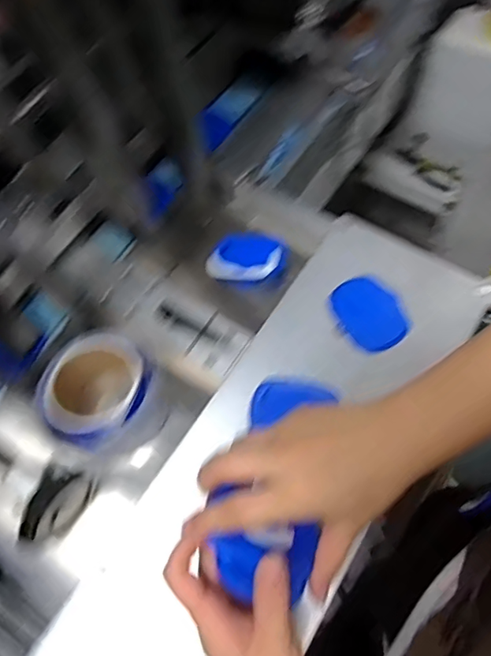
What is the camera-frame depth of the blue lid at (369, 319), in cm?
52.3
